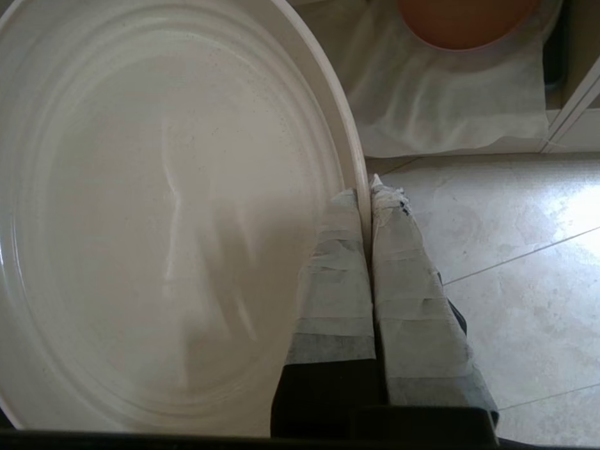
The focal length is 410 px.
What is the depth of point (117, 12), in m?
0.160
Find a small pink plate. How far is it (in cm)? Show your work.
Position in the image: (464, 13)
Edge pixels: (403, 19), (524, 19)
Span in the image = 524 − 403 = 121 px
Actual span ≈ 16.1 cm
Depth = focal length × actual span ÷ span in the image = 410 × 16.1 ÷ 121 = 54.6 cm
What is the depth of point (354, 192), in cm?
12.7
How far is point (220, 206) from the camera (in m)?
0.170
